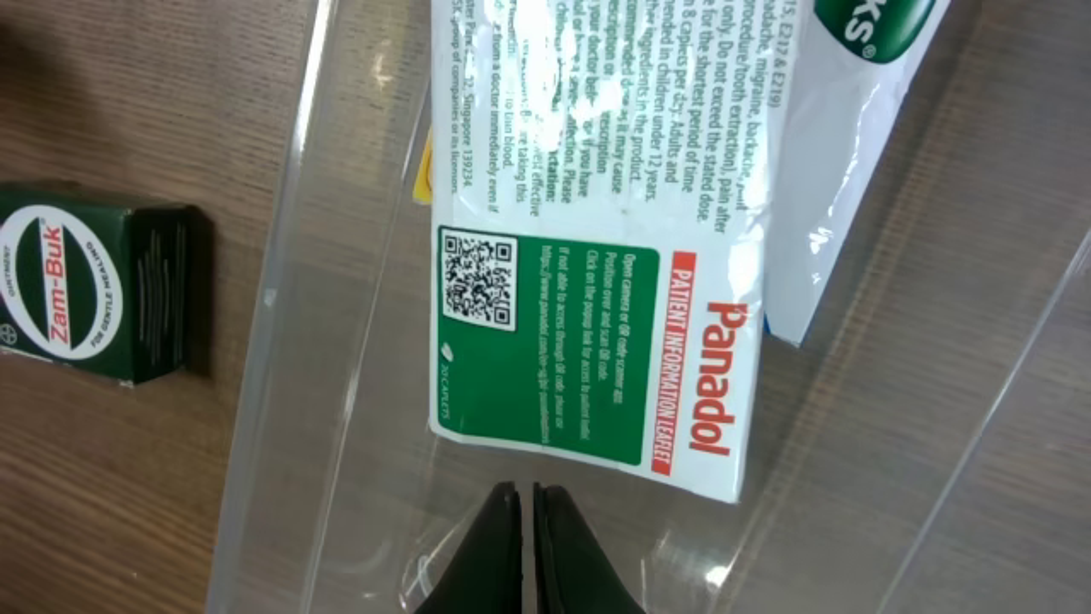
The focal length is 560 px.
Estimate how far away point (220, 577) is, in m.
0.239
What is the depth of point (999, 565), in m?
0.169
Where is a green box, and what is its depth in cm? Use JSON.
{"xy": [96, 266], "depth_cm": 19.1}
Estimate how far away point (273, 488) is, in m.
0.224
